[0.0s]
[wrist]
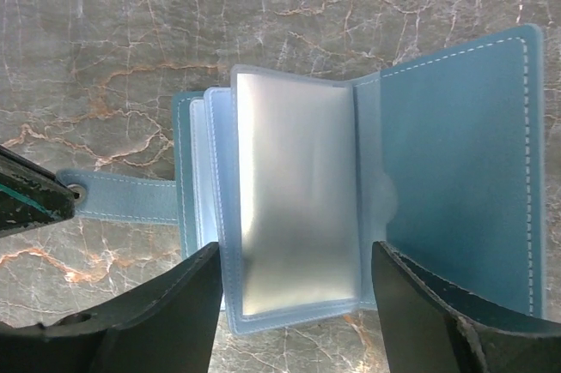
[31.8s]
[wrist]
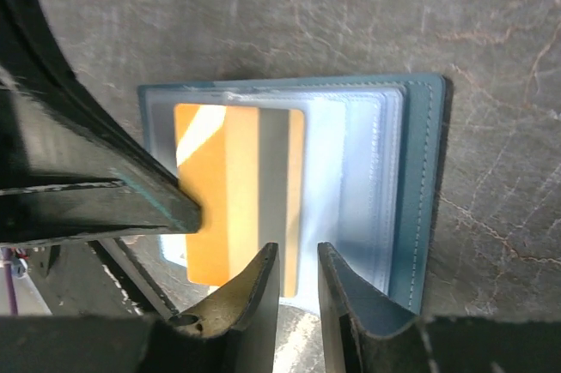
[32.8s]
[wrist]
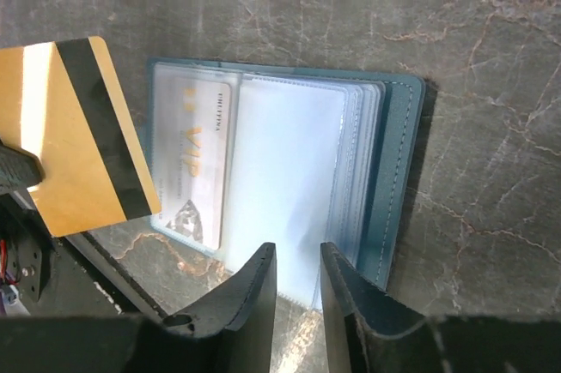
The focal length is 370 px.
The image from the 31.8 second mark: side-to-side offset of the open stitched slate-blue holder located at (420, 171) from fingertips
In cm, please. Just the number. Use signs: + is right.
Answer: 4.4
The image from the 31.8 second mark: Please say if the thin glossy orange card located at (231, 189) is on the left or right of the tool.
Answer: left
